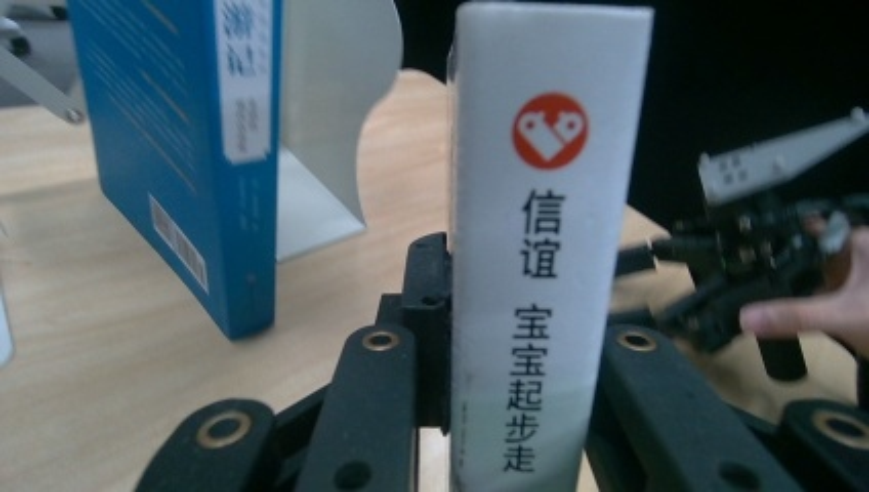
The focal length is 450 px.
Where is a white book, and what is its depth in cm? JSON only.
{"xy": [550, 58], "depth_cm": 4.8}
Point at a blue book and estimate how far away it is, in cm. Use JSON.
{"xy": [179, 58], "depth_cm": 16.6}
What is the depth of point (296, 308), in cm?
28.3
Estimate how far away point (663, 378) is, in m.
0.064
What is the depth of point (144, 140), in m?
0.226
